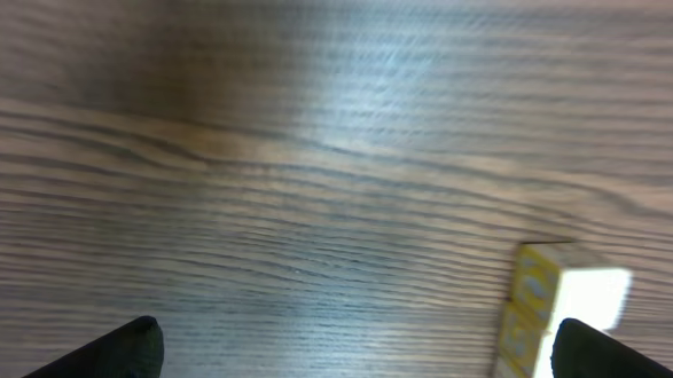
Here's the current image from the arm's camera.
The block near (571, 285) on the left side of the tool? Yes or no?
no

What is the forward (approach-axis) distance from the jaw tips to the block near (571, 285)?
4.8 cm

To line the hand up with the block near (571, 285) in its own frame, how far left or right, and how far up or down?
8.8 cm right, 2.1 cm down

